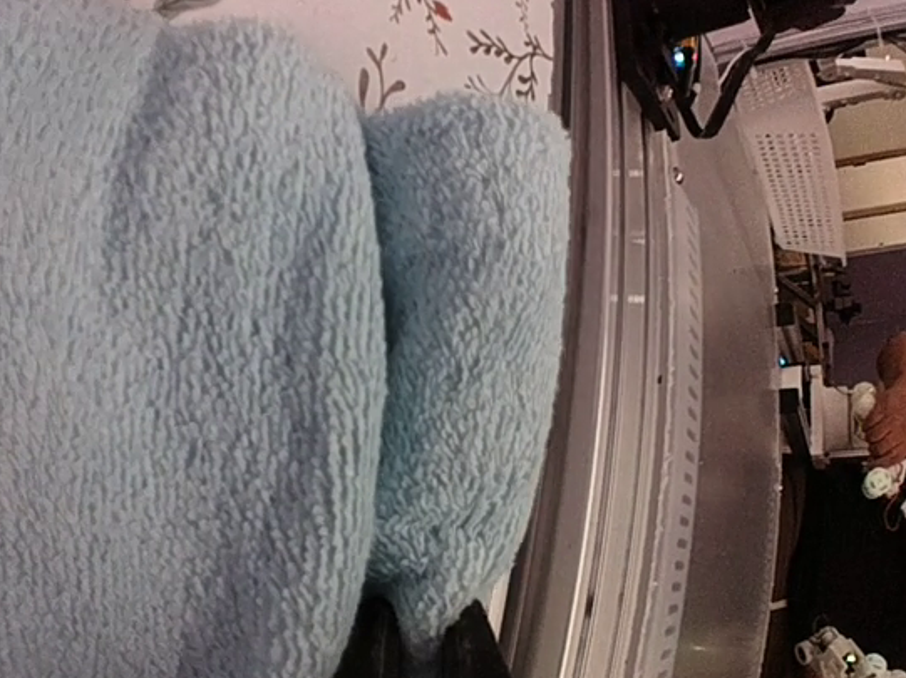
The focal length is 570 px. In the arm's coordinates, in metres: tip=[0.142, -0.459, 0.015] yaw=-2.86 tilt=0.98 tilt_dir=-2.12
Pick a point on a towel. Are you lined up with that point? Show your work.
Towel: at (139, 359)
Where the gripper would land if lowered straight down: (392, 613)
Offset right in the image: about -0.049 m
Offset up in the image: about 0.044 m
Image right, in the arm's axes = (cos(yaw), sin(yaw)) = (cos(-2.86), sin(-2.86)) = (-0.961, -0.278)
Image up, in the arm's axes = (-sin(yaw), cos(yaw)) = (0.278, -0.961)
Move = offset right * image right + offset up * image up = -0.049 * (-0.961, -0.278) + 0.044 * (0.278, -0.961) = (0.059, -0.029) m
New position = tip + move = (0.142, -0.459) + (0.059, -0.029) = (0.201, -0.488) m
Length of the move = sqrt(0.059^2 + (-0.029)^2) = 0.066 m
Lined up (within 0.02 m)? 0.066 >= 0.02, so no
